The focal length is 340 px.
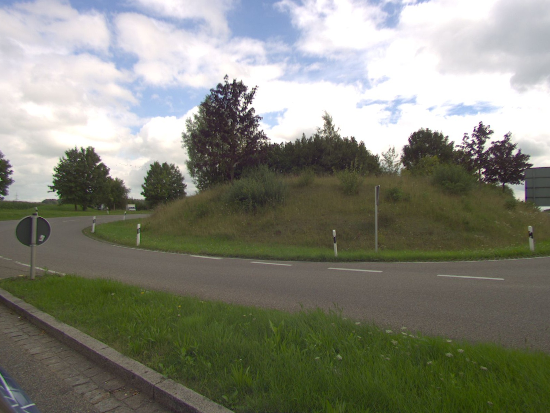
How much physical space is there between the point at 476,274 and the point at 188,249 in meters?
11.3

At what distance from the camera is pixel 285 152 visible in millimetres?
36434

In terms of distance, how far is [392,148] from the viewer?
34729 mm

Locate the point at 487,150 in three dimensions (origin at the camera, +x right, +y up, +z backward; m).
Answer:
(18.22, 4.68, -29.50)

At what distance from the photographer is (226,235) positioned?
1826 centimetres

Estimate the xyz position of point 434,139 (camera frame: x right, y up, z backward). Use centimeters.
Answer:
(2080, 848, -4497)

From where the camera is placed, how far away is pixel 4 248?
1357 centimetres

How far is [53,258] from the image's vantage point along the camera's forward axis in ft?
37.2

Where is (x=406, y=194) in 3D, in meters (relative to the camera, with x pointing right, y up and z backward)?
(8.27, 0.74, -21.61)

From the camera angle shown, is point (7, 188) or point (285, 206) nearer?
point (285, 206)

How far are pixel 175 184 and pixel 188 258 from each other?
67.7m

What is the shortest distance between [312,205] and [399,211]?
480 centimetres

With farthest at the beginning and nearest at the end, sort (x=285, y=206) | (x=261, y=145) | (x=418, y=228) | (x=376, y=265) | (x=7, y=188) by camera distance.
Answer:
1. (x=7, y=188)
2. (x=261, y=145)
3. (x=285, y=206)
4. (x=418, y=228)
5. (x=376, y=265)

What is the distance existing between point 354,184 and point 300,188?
3.76m

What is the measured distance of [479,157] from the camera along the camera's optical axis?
99.3 ft

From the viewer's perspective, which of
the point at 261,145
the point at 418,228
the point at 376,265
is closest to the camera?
the point at 376,265

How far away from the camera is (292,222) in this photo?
735 inches

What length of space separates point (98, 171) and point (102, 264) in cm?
5499

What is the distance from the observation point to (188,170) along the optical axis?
3572 centimetres

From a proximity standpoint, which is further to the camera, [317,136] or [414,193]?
[317,136]

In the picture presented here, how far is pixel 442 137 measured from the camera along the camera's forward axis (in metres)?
45.6

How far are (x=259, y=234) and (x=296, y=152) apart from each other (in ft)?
51.9
